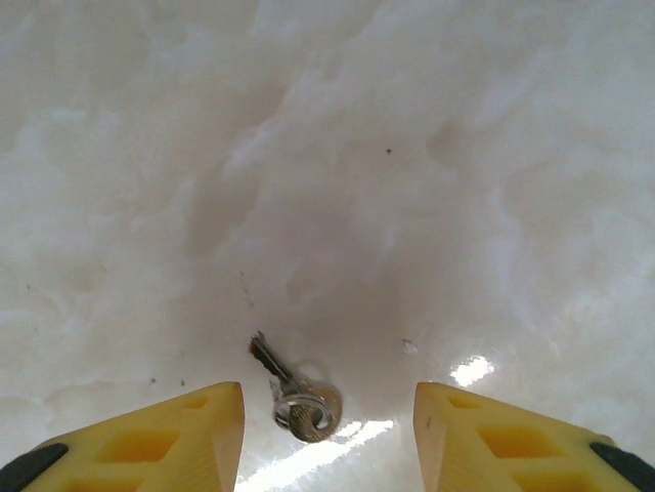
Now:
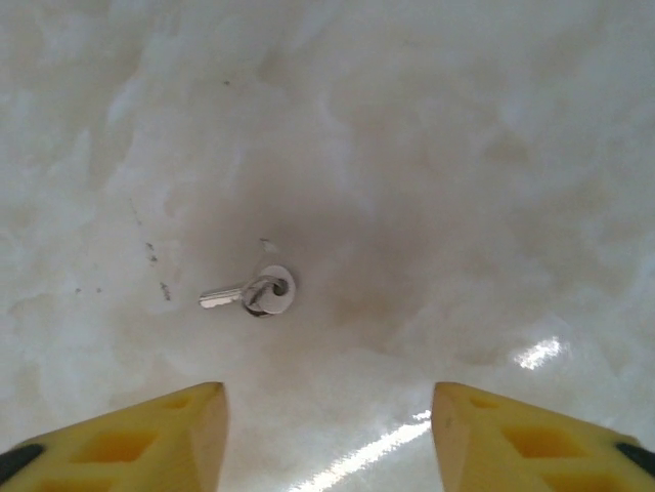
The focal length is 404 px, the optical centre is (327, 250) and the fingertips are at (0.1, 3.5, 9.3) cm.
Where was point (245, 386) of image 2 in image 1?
out of view
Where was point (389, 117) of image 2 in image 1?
[562, 221]
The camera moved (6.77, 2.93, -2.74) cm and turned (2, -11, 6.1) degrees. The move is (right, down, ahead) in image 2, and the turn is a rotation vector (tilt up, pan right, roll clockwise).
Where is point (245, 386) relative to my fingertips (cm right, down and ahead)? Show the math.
Same point in image 1: out of view, so can't triangulate
Depth ≈ 13.9 cm
Right of the camera = (x − centre x) × depth ÷ focal length = (245 − 327) × 13.9 ÷ 404 = -2.8 cm
Down from the camera = (y − centre y) × depth ÷ focal length = (386 − 250) × 13.9 ÷ 404 = 4.7 cm
Offset = (right, down, depth) − fingertips = (-2.8, 4.7, 13.9) − (0.1, 3.5, 9.3) = (-2.9, 1.2, 4.6) cm
Between the fingers? no
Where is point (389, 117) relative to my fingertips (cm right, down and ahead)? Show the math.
Same point in image 1: (562, 221)
Lens distortion: small
With the camera's turn undone = (562, 221) rotated by (-2, 11, -6.1) degrees = (675, 199)
Shift in x = 675 − 389 = 286 px
Pixels from centre = 675 − 327 = 348 px
Depth = (focal length × move right − pixels from centre × move ahead) ÷ shift = (404 × 6.77 − 348 × (-2.74)) ÷ 286 = (2735.08 − (-953.52)) ÷ 286 = 3688.6 ÷ 286 = 12.9 cm
Right of the camera = (x − centre x) × depth ÷ focal length = (389 − 327) × 12.9 ÷ 404 = 2.0 cm
Down from the camera = (y − centre y) × depth ÷ focal length = (117 − 250) × 12.9 ÷ 404 = -4.2 cm
Offset = (right, down, depth) − fingertips = (2.0, -4.2, 12.9) − (0.1, 3.5, 9.3) = (1.9, -7.7, 3.6) cm
Between the fingers? no
